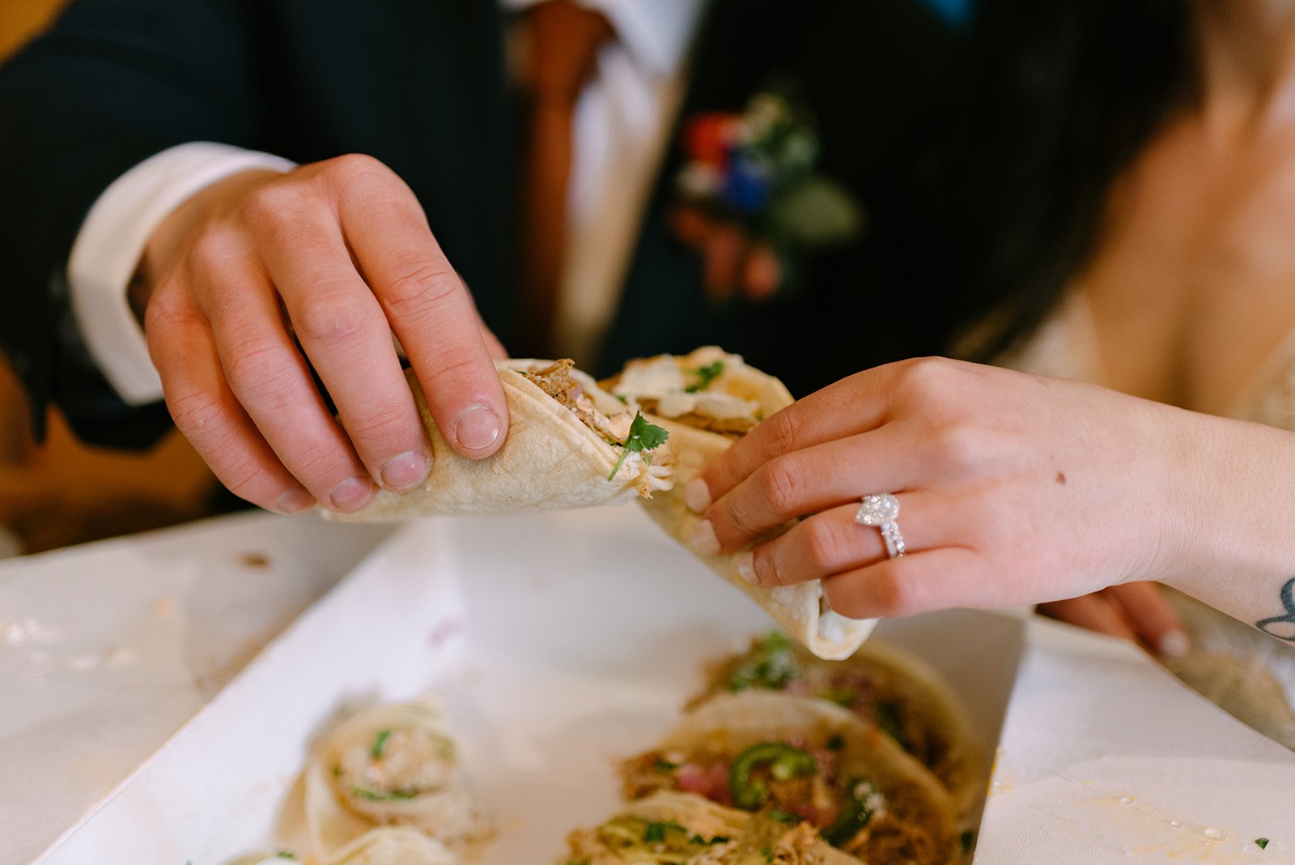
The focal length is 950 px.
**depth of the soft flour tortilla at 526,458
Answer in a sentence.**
I'd say 10.0in.

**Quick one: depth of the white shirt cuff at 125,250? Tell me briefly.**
Close to 13.0in.

